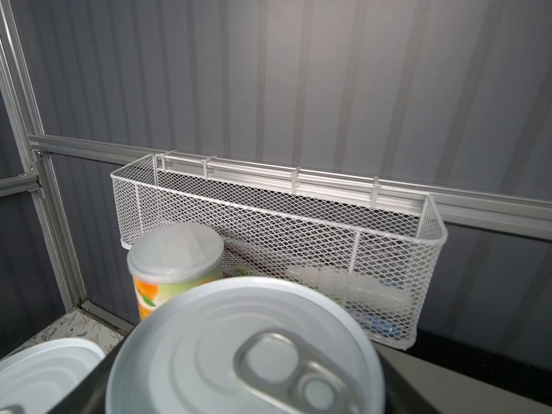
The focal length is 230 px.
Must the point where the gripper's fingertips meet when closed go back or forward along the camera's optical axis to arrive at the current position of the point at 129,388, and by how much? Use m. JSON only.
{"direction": "back", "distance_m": 0.035}

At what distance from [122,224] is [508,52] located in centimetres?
46.8

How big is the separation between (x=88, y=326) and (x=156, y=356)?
0.749 meters

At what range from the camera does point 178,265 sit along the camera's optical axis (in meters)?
0.160

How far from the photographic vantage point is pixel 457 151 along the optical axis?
277 millimetres

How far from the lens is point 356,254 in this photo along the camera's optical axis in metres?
0.214

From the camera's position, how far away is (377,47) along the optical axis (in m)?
0.265

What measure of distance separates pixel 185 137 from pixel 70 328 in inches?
24.28

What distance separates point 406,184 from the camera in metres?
0.296

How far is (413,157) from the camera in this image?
0.291m

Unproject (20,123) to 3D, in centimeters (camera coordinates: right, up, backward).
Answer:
(-60.4, 18.6, -47.3)

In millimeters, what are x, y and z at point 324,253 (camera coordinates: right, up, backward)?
(43, -40, -223)

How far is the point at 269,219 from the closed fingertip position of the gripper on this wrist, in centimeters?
14.2

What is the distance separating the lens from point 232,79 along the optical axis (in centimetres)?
32.4

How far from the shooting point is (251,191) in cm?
34.8

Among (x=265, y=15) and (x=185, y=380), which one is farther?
(x=265, y=15)

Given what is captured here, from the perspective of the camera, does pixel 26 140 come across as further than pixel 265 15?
Yes

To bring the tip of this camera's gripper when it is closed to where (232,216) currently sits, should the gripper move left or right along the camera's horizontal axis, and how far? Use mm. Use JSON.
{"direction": "left", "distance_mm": 34}

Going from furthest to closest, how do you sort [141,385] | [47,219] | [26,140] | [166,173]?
[47,219]
[26,140]
[166,173]
[141,385]

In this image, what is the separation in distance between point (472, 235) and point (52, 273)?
944 mm

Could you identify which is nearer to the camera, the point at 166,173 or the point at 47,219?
the point at 166,173

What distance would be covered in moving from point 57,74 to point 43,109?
0.107 meters

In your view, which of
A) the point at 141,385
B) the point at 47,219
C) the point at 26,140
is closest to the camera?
the point at 141,385

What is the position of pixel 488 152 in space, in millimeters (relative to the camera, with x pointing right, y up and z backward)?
(217, 54, -270)

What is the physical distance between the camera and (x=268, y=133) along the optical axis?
33.3 centimetres

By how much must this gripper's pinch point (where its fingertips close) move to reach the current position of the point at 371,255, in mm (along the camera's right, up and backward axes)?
(92, 10, -116)
